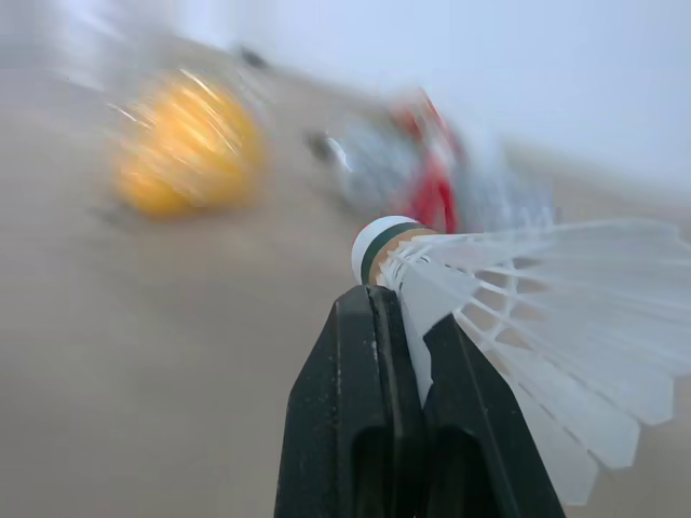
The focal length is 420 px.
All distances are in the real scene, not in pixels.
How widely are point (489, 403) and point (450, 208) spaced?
0.177 m

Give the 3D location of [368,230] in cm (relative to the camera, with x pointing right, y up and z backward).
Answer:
(0.6, 0.8, -12.2)

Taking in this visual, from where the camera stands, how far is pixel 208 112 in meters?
0.243

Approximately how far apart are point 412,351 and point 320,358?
0.049ft

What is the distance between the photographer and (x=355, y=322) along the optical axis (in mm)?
71

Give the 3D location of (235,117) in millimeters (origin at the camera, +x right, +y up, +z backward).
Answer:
(-67, 86, -254)

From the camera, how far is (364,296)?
7.8 centimetres

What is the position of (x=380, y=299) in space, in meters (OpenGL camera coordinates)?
(0.006, -0.007, -0.078)

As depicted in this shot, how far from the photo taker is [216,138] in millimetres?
244

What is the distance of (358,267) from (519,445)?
0.065 m

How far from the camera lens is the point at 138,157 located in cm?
23.9

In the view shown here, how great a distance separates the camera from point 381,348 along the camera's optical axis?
0.066m

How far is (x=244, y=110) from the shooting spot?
0.860 feet

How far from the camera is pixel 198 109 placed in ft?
0.790

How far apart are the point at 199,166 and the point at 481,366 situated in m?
0.219

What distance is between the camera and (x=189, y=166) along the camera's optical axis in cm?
24.2

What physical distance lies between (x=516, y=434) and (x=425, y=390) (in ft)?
0.044
